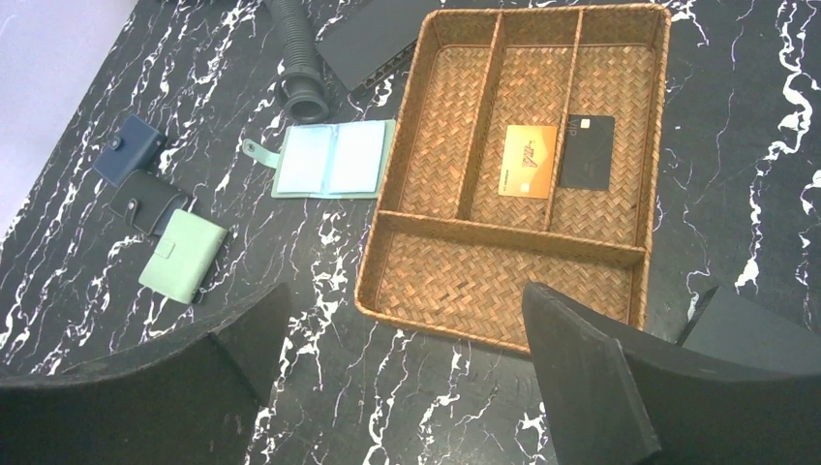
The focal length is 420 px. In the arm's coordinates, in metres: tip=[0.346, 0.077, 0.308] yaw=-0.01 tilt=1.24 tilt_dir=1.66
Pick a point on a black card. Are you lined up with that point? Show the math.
Black card: pixel (589, 136)
Spot straight below the gripper: (492, 354)
Gap right in the picture ≈ 0.120 m
Gap up in the picture ≈ 0.219 m
Picture right, in the arm's axes = (cos(yaw), sin(yaw)) = (cos(-0.01), sin(-0.01)) = (1.000, -0.010)
Picture up, in the arm's axes = (-sin(yaw), cos(yaw)) = (0.010, 1.000)
Move = gap right * picture right + gap up * picture up = 0.120 * (1.000, -0.010) + 0.219 * (0.010, 1.000) = (0.122, 0.218) m
Goal = tip + move = (0.346, 0.077) + (0.122, 0.218) = (0.468, 0.295) m
Length of the move = sqrt(0.122^2 + 0.218^2) = 0.250 m
Lined up (within 0.02 m)? 0.250 >= 0.02, so no
